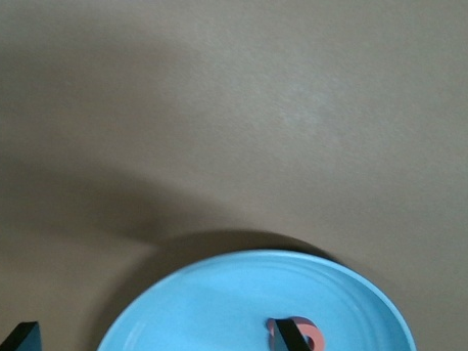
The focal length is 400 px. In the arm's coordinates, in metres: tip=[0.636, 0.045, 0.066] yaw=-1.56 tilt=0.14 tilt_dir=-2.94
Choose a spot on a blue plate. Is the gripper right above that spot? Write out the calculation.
Blue plate: pixel (161, 345)
Spot straight below the gripper: (161, 254)
Error right in the image ≈ -0.001 m
Error up in the image ≈ -0.058 m
Image right, in the arm's axes = (cos(yaw), sin(yaw)) = (cos(-1.56), sin(-1.56)) = (0.011, -1.000)
Image up, in the arm's axes = (-sin(yaw), cos(yaw)) = (1.000, 0.011)
Move = error right × image right + error up × image up = -0.001 × (0.011, -1.000) + (-0.058) × (1.000, 0.011) = (-0.058, 0.000) m
New position = tip + move = (0.636, 0.045) + (-0.058, 0.000) = (0.578, 0.045) m
Distance to move = √((-0.058)² + 0.000²) = 0.058 m
Lined up (within 0.02 m)? 0.058 ≥ 0.02, so no
